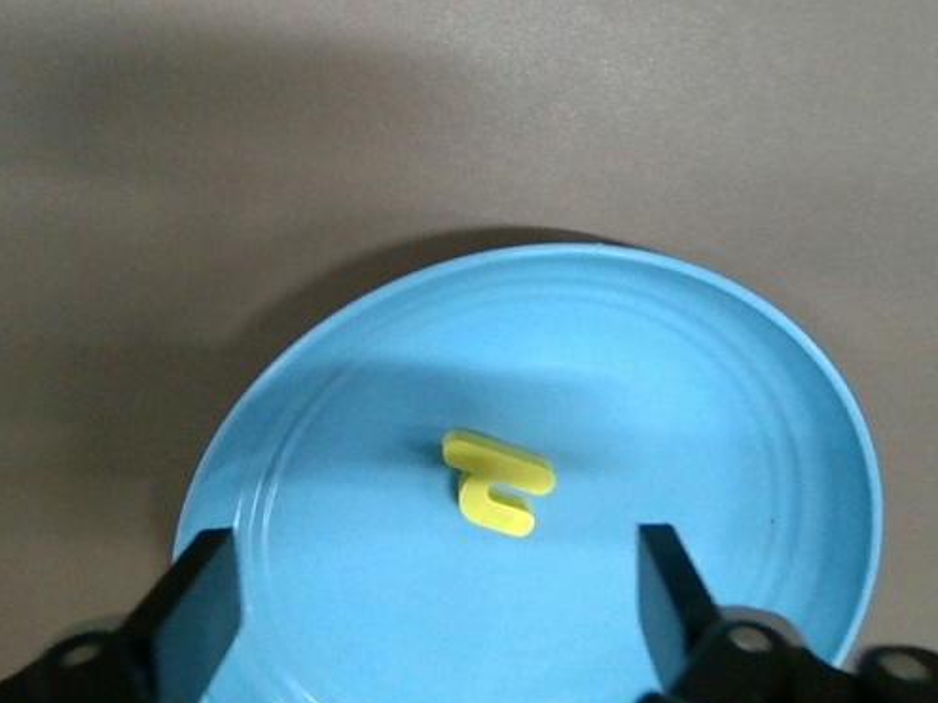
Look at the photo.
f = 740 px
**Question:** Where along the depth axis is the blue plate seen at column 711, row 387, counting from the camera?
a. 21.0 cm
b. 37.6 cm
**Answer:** a

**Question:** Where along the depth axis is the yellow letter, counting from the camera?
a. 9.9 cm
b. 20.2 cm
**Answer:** b

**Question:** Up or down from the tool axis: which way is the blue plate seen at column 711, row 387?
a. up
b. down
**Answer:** a

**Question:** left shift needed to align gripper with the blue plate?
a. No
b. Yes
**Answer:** a

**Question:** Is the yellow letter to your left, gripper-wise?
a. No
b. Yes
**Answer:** a

